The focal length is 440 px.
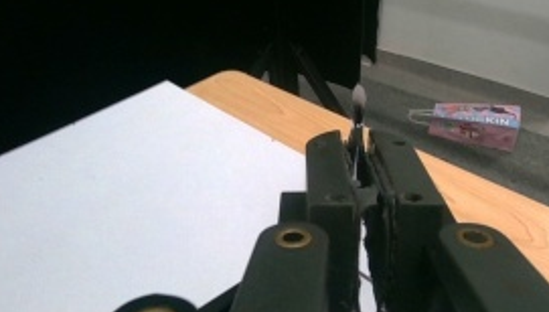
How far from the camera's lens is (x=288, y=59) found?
1.47 meters

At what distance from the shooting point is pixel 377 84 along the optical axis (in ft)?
5.80

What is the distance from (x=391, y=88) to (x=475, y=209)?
4.668ft

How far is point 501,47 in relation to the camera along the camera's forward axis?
1.48m

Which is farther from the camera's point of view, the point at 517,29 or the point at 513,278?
the point at 517,29

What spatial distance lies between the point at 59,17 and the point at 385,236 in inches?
38.17

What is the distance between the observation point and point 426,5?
1.61 meters

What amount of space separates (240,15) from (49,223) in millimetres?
986

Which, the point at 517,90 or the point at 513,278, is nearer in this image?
the point at 513,278

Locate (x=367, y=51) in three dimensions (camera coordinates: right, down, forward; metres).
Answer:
(0.393, -0.438, 1.817)

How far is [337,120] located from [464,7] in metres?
1.27

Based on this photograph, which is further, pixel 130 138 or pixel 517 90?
pixel 517 90

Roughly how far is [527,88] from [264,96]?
1313mm

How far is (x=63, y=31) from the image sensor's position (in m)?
0.91

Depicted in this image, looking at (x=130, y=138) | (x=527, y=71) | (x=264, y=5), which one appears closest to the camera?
(x=130, y=138)

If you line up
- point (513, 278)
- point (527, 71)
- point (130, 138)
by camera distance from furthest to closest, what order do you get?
point (527, 71) > point (130, 138) > point (513, 278)

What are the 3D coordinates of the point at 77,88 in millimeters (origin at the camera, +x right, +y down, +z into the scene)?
(-417, -146, 978)

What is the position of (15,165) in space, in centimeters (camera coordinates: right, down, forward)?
(-25.5, 0.9, 45.9)

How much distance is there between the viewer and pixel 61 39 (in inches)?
35.98

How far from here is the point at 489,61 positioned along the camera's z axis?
5.063 feet

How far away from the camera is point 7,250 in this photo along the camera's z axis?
370mm

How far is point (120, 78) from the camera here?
1042 mm

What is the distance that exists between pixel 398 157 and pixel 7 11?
0.93 m
